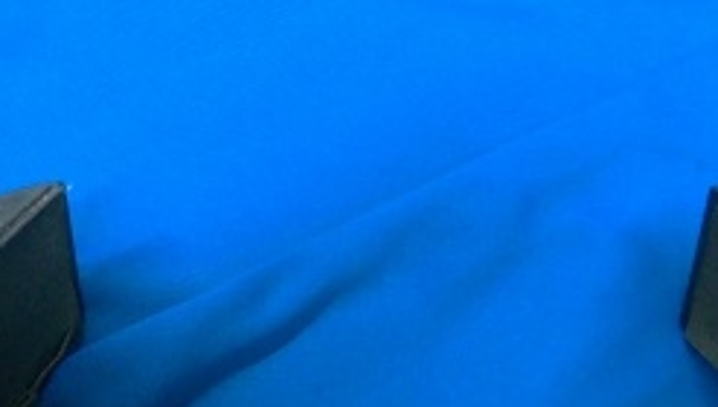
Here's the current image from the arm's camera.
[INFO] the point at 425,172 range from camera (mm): 101
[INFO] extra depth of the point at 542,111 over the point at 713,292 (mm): 25
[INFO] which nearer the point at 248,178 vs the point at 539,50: point at 248,178
